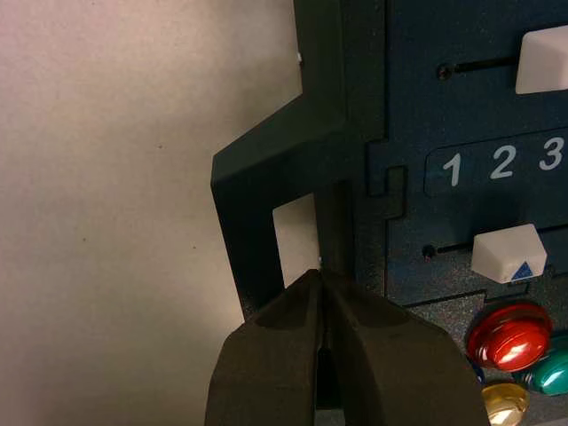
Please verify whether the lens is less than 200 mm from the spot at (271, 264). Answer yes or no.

yes

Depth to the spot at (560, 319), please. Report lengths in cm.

14.5 cm

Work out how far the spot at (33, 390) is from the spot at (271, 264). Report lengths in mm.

232 mm

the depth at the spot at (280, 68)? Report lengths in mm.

163 mm

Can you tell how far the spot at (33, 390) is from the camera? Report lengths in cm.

25.1 cm

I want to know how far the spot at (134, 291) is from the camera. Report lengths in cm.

21.3 cm

